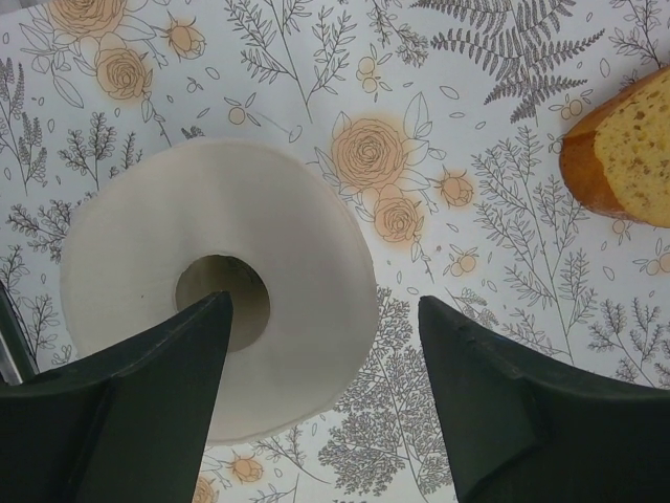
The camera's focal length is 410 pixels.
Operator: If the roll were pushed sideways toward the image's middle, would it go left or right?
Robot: Right.
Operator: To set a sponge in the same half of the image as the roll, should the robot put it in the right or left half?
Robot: Left.
